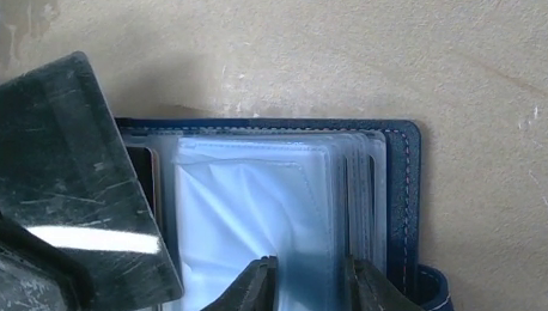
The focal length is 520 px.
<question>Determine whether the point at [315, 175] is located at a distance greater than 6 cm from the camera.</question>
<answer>Yes.</answer>
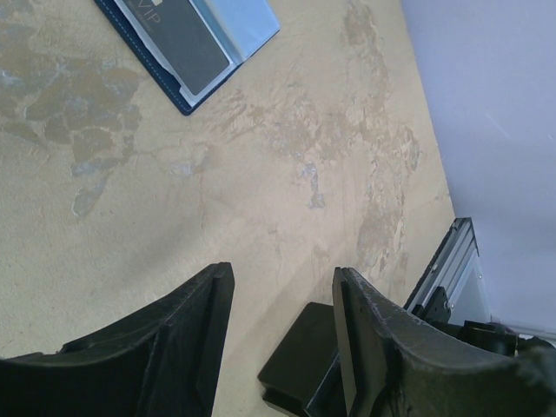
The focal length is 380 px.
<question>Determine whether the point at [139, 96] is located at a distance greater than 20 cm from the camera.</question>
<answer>Yes.</answer>
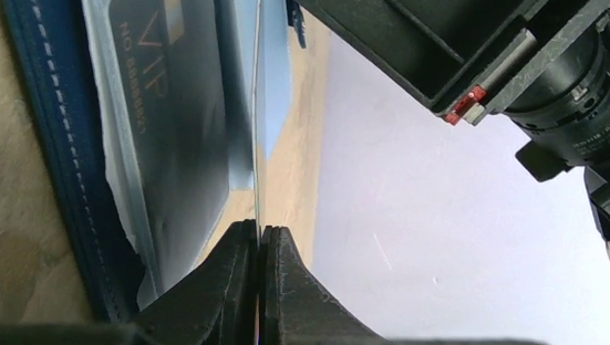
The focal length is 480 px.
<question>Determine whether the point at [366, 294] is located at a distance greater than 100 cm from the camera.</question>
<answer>No.</answer>
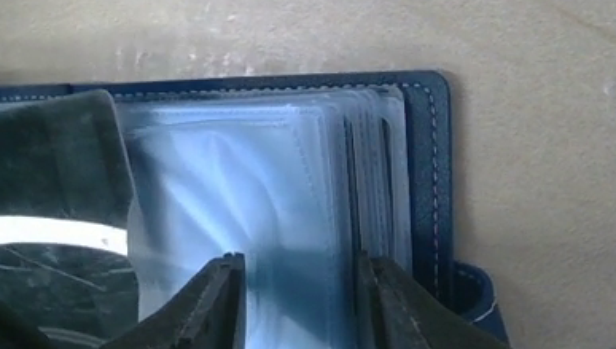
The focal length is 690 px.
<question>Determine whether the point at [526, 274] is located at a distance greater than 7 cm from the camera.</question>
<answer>Yes.</answer>
